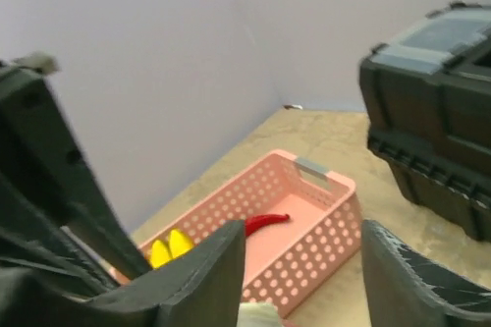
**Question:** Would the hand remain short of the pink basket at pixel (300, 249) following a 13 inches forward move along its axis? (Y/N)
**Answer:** N

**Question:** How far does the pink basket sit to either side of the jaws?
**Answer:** To line the gripper up with the pink basket, it needs to move 0.2 inches to the left.

